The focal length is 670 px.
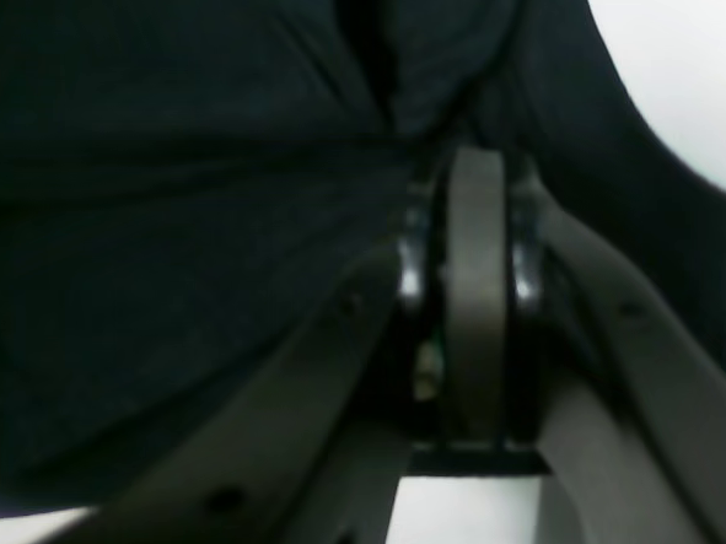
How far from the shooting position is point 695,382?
0.221ft

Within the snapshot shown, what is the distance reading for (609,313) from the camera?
0.079 m

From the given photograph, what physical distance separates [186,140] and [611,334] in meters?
0.171

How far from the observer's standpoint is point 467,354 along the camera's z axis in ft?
0.300

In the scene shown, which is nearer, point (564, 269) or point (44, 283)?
point (564, 269)

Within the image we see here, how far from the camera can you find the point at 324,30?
196mm

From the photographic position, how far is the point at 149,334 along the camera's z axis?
0.739 feet

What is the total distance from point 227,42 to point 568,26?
10.2cm

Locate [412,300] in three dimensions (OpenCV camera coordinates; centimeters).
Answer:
(0.7, 0.4, 9.2)

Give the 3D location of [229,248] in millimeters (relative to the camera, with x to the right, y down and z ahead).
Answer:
(-39, -7, 214)

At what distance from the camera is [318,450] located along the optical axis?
6.6 cm

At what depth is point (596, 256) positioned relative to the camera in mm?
90

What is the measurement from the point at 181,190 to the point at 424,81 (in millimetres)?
85

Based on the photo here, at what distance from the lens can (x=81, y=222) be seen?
0.237 m

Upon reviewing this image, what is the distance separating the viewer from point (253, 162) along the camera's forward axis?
0.689 feet

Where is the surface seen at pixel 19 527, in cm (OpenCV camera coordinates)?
(-11.1, 8.4, 24.7)

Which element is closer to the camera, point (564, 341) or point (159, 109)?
point (564, 341)

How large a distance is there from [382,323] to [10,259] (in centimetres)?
20.1

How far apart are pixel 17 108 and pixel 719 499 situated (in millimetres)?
247

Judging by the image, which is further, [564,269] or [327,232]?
[327,232]

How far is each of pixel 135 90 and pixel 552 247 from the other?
6.74 inches
